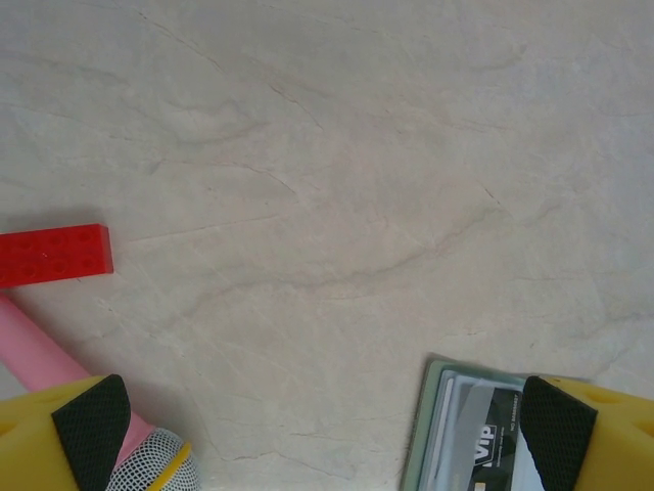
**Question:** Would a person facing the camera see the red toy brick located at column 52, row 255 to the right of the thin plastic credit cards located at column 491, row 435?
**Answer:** Yes.

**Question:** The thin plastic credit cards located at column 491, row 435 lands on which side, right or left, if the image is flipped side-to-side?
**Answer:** Left.

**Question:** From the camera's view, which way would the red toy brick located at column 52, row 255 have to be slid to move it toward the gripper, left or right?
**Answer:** Right.

